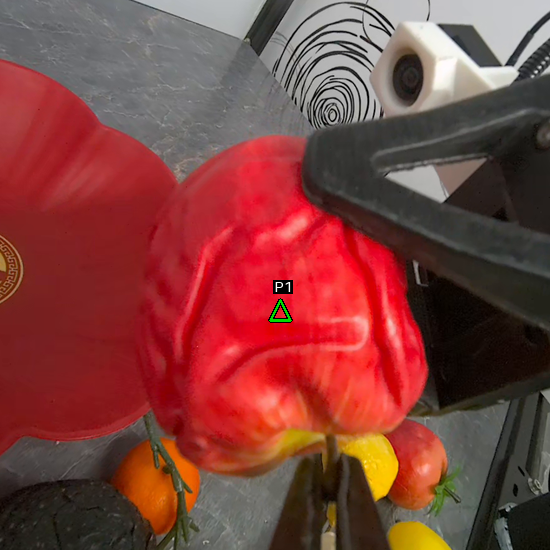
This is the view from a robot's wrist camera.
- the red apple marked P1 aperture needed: 0.06 m
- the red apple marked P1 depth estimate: 0.08 m
